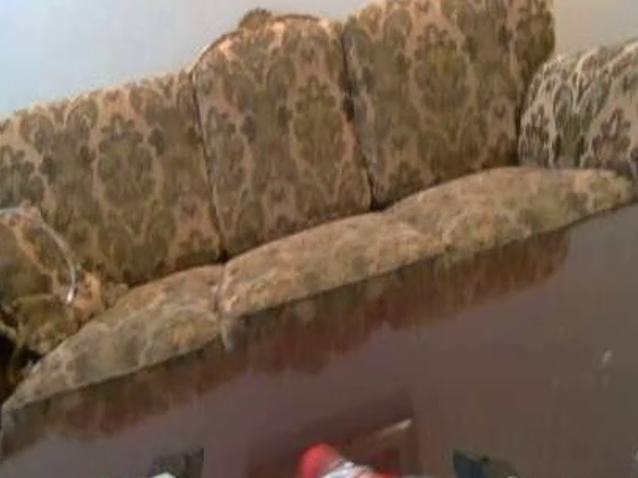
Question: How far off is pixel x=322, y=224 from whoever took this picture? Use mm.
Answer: 1713 mm

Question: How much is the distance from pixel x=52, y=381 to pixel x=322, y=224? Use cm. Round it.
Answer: 90 cm

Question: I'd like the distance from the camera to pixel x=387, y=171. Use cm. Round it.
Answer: 175 cm

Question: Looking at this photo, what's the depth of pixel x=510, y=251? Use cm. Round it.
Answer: 85 cm

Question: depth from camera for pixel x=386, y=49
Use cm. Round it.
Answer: 178 cm

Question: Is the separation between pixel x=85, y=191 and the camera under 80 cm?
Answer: no

